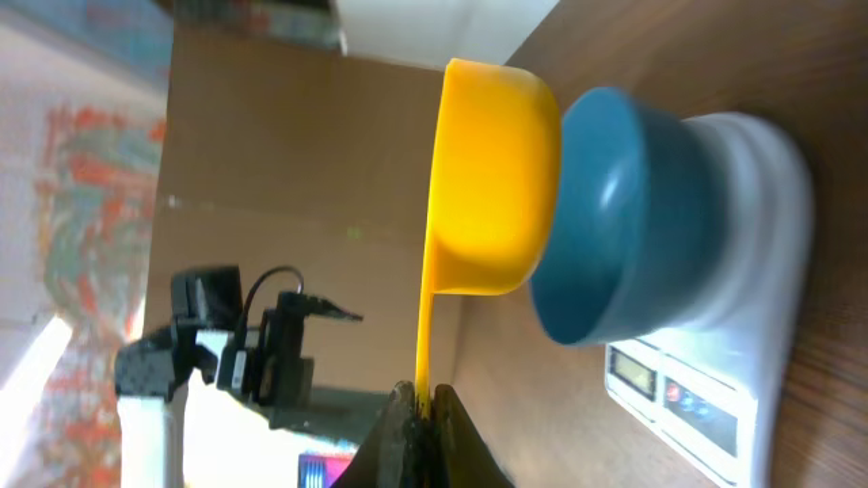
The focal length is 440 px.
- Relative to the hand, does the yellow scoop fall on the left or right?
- I'm going with right.
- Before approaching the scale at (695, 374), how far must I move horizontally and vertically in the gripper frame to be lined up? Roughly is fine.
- It's 17cm to the right and 12cm down.
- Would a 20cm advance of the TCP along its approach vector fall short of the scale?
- No
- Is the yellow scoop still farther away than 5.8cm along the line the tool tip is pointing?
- No
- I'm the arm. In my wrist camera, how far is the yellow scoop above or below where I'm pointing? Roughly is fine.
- Move 4cm up.
